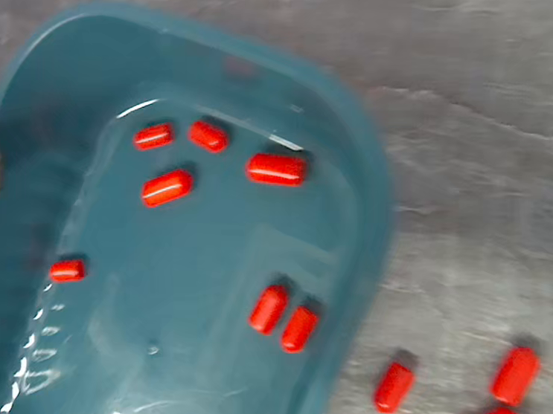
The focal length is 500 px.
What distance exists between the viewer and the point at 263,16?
0.235 metres

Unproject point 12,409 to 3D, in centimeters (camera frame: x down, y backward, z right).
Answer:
(10.3, -24.4, -14.3)

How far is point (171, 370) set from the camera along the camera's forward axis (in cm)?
22.4

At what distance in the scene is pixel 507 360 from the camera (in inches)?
7.58

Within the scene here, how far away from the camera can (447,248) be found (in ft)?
0.670

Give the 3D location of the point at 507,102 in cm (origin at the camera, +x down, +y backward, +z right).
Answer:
(-3.4, -20.6, 8.0)

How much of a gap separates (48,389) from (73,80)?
147 millimetres

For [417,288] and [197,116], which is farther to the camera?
[197,116]

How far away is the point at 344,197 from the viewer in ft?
0.700

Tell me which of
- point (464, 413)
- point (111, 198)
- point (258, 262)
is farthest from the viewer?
point (111, 198)

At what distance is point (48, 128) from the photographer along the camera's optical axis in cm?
21.6

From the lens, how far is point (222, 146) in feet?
0.745

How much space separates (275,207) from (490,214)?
3.12 inches

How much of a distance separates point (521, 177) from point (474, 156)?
0.054ft

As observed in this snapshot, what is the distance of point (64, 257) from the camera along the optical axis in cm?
24.6

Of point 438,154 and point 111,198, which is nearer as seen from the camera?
point 438,154

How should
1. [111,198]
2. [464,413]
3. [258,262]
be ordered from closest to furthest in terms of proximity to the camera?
[464,413], [258,262], [111,198]

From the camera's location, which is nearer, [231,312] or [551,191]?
[551,191]

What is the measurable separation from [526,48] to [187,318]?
16.4 cm

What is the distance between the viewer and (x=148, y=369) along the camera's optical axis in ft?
0.743

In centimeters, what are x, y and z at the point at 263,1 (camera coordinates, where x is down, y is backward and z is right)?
(-8.7, -23.6, -0.9)

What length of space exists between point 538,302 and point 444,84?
81 millimetres

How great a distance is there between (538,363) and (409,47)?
0.118m
